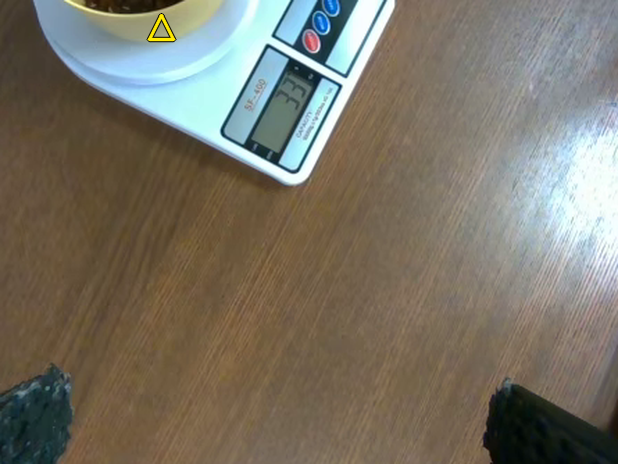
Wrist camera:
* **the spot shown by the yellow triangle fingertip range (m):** 0.22
